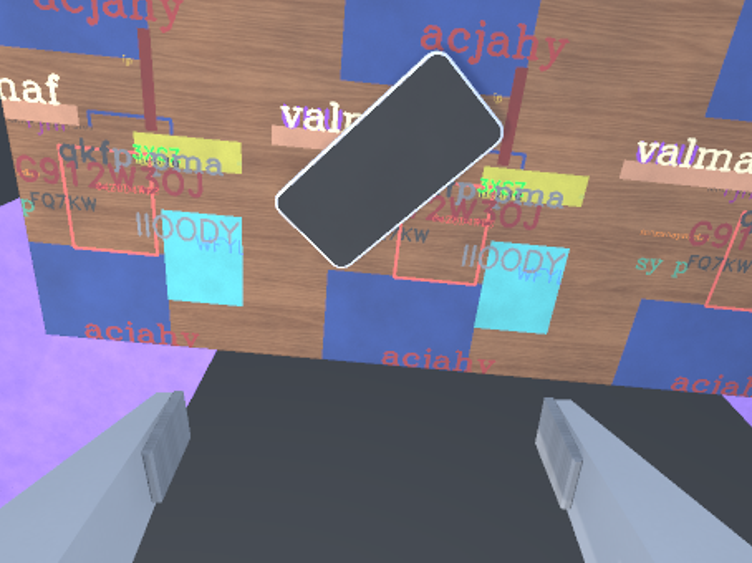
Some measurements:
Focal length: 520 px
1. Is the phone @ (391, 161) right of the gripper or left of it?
right
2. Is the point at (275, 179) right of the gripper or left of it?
left
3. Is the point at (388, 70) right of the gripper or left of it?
right
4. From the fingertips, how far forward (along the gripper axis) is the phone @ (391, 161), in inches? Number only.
10.3
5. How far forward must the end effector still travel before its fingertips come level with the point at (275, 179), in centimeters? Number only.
27.1
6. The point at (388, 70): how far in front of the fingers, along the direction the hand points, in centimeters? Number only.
27.0
